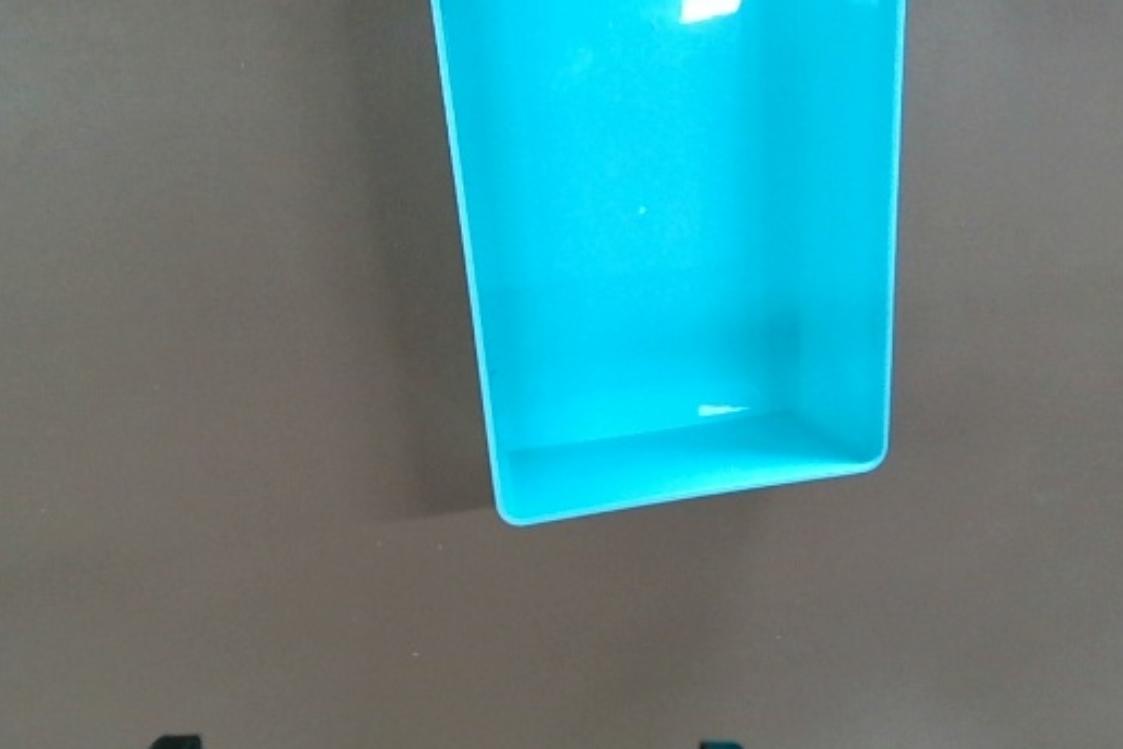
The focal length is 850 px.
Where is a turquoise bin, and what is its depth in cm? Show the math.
Pixel: (675, 96)
Endpoints: (462, 226), (893, 226)
Apparent size = 893 − 462 = 431 px
True size ≈ 25.5 cm
Depth = focal length × true size ÷ apparent size = 850 × 25.5 ÷ 431 = 50.3 cm
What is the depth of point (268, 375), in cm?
55.0
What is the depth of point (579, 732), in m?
0.671
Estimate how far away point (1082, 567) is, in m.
0.681
